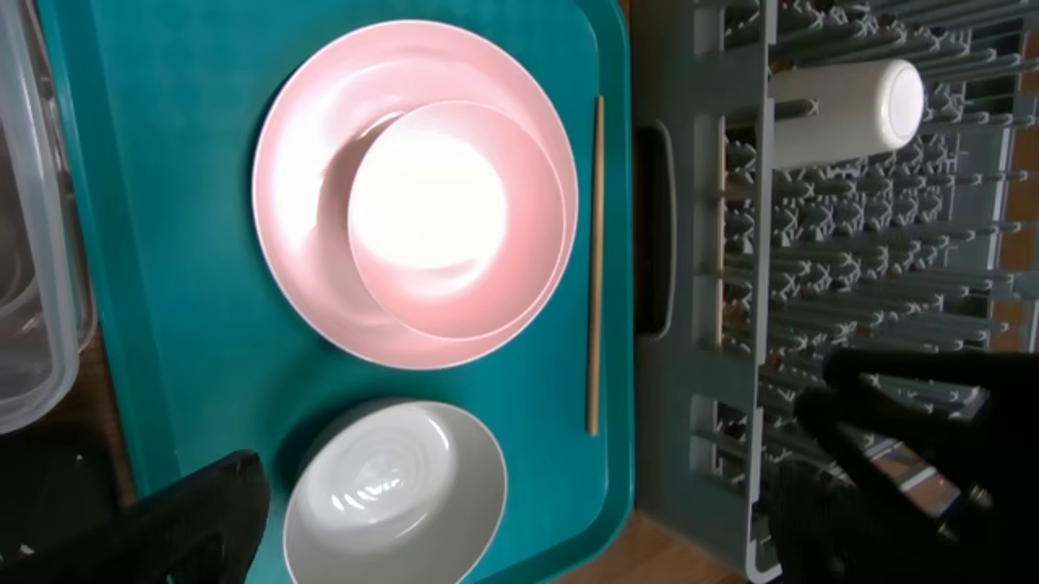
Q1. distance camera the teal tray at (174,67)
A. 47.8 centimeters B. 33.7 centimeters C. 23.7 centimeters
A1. C

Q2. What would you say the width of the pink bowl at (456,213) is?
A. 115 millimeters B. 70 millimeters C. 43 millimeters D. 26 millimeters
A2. A

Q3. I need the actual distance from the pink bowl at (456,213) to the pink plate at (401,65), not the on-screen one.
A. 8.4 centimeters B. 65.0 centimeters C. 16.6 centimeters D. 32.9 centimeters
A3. A

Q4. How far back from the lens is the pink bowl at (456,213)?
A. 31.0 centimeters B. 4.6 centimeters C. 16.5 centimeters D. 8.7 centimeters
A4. A

